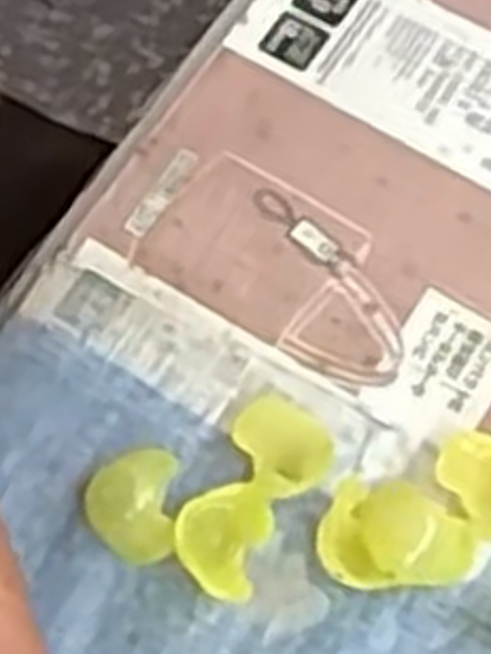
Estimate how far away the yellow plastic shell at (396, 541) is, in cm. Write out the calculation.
Edges: (315, 542), (479, 543)
Actual span ≈ 3.2 cm
Span in pixels = √((479 - 315)² + (543 - 542)²) = 164 px
Focal length ≈ 1540 px
Depth = focal length × actual span / span in pixels = 1540 × 3.2 / 164 = 30.0 cm
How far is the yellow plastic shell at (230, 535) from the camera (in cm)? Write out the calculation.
Edges: (231, 483), (231, 602)
Actual span ≈ 2.3 cm
Span in pixels = 602 - 483 = 119 px
Depth = focal length × actual span / span in pixels = 1540 × 2.3 / 119 = 29.8 cm
